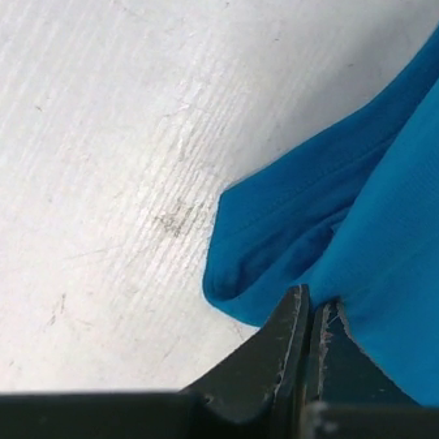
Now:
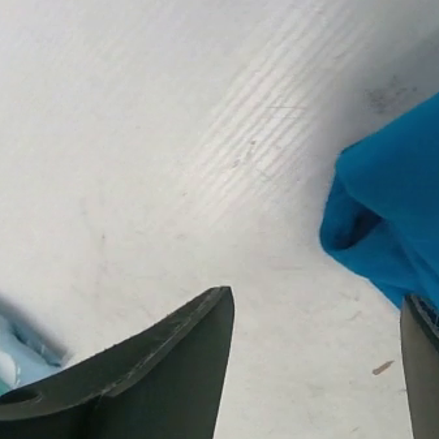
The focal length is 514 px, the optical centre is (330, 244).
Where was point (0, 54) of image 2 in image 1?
out of view
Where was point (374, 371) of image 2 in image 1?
out of view
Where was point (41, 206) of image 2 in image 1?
out of view
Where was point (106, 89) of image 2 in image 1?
out of view
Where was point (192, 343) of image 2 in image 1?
on the gripper
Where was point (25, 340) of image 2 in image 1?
out of view
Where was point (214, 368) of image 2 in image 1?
on the gripper
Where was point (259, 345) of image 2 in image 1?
out of view
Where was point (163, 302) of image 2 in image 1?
out of view
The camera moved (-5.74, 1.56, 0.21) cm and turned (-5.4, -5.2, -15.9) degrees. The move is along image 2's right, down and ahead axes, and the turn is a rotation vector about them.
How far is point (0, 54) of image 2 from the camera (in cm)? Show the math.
In image 1: out of view, so can't triangulate
Depth ≈ 21.4 cm
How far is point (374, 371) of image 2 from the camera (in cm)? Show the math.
In image 1: out of view, so can't triangulate
Depth ≈ 25.6 cm
